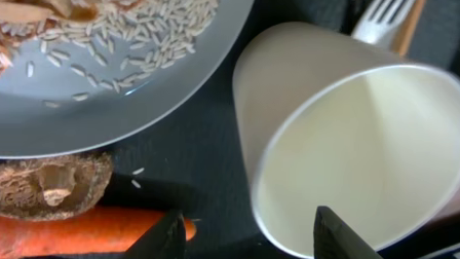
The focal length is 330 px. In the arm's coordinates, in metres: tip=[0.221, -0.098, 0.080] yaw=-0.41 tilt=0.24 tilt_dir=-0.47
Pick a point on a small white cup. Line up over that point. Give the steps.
Small white cup: pixel (354, 157)
Where the gripper would land: (211, 96)
Error right in the picture ~ 0.055 m
Error up in the picture ~ -0.012 m
Picture right, in the arm's axes = (cos(yaw), sin(yaw)) = (cos(-0.41), sin(-0.41)) = (0.917, -0.399)
Picture up, in the arm's axes = (-sin(yaw), cos(yaw)) = (0.399, 0.917)
Move = error right * picture right + error up * picture up = 0.055 * (0.917, -0.399) + (-0.012) * (0.399, 0.917) = (0.046, -0.033) m
Goal = tip + move = (0.221, -0.098) + (0.046, -0.033) = (0.267, -0.131) m
Distance to move = sqrt(0.046**2 + (-0.033)**2) = 0.057 m
Lined up to begin with (within 0.02 m)? 0.057 >= 0.02, so no
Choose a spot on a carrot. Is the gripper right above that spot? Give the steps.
Carrot: pixel (36, 234)
Where the gripper would land: (211, 96)
Error right in the picture ~ -0.088 m
Error up in the picture ~ -0.053 m
Picture right, in the arm's axes = (cos(yaw), sin(yaw)) = (cos(-0.41), sin(-0.41)) = (0.917, -0.399)
Picture up, in the arm's axes = (-sin(yaw), cos(yaw)) = (0.399, 0.917)
Move = error right * picture right + error up * picture up = -0.088 * (0.917, -0.399) + (-0.053) * (0.399, 0.917) = (-0.102, -0.013) m
Goal = tip + move = (0.221, -0.098) + (-0.102, -0.013) = (0.119, -0.111) m
Distance to move = sqrt((-0.102)**2 + (-0.013)**2) = 0.103 m
Lined up (within 0.02 m)? 0.103 >= 0.02, so no
